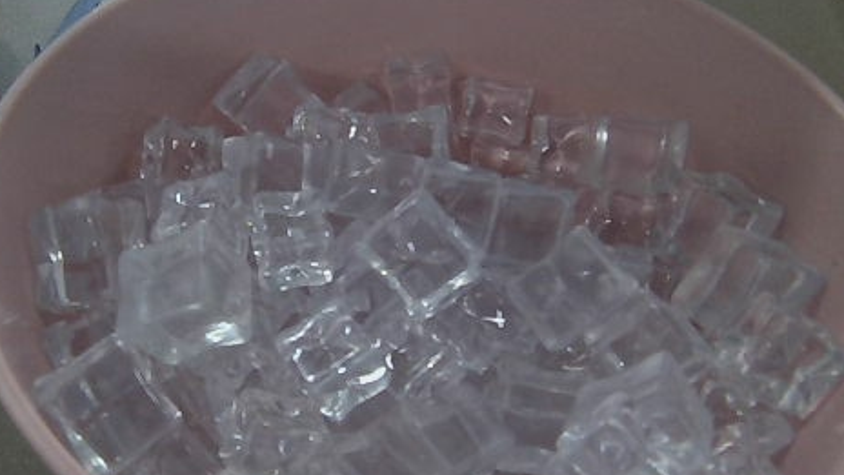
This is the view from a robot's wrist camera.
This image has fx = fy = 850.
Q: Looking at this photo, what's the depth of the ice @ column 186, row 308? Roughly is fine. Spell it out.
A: Eighteen centimetres
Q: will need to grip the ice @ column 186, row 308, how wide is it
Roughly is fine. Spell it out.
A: Three centimetres
